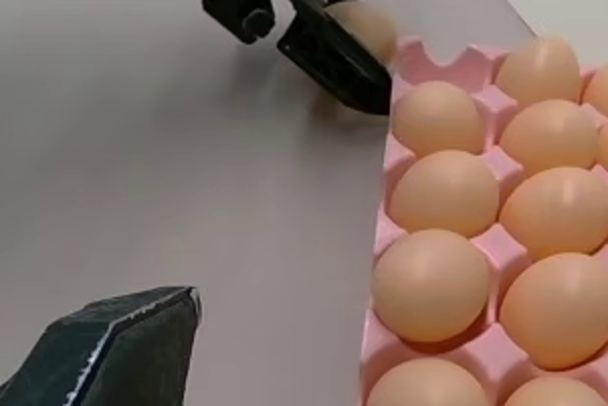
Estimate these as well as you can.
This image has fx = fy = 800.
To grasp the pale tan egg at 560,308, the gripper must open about 4 cm.
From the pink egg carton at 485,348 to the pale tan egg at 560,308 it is 3 cm.
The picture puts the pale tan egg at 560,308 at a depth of 29 cm.
